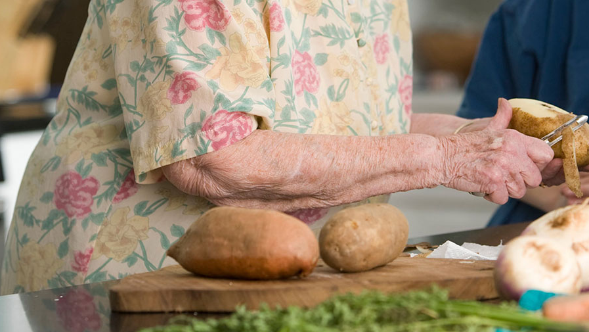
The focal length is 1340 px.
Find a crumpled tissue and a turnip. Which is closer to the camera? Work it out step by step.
Crumpled tissue: pixel (466, 251), depth: about 128.3 cm
Turnip: pixel (587, 241), depth: about 110.1 cm
Compare the depths: 110.1 < 128.3
Closer: turnip
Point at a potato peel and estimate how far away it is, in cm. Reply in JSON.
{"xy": [570, 162], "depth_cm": 137.6}
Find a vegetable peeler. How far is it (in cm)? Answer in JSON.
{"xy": [557, 135], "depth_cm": 139.6}
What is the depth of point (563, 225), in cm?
111.0
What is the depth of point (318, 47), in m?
1.452
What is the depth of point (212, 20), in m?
1.288
